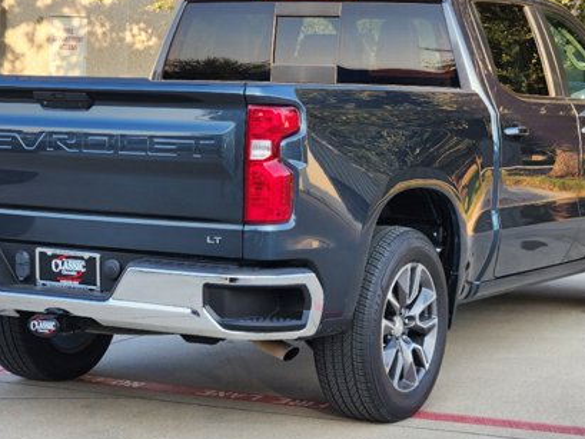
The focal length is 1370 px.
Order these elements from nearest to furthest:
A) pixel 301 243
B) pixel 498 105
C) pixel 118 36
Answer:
1. pixel 301 243
2. pixel 498 105
3. pixel 118 36

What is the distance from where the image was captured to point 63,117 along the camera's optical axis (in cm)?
562

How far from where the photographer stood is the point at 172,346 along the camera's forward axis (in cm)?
788

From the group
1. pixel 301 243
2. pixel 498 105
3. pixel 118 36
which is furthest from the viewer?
pixel 118 36

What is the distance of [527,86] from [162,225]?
2759 mm

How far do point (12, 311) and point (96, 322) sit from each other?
14.5 inches

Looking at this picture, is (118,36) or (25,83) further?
(118,36)

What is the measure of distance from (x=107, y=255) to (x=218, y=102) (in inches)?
31.4

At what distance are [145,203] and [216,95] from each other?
0.55 meters

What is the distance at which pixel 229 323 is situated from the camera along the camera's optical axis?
17.3 ft

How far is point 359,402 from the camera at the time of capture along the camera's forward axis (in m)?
5.92

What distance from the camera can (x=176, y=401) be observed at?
21.5 feet

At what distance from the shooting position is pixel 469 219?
6632 millimetres

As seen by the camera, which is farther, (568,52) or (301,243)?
(568,52)

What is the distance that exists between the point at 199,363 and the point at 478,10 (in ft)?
7.91

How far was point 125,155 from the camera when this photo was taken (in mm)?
5479

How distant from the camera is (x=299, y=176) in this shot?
5342 millimetres

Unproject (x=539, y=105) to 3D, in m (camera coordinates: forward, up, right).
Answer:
(7.36, 0.62, 1.33)

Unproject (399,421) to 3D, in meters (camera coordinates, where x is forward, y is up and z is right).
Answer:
(6.14, -0.90, 0.48)

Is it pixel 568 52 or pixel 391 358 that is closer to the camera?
pixel 391 358

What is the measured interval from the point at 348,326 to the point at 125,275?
97cm

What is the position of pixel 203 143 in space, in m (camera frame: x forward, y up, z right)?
(5.32, 0.29, -0.34)

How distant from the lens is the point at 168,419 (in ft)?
20.3
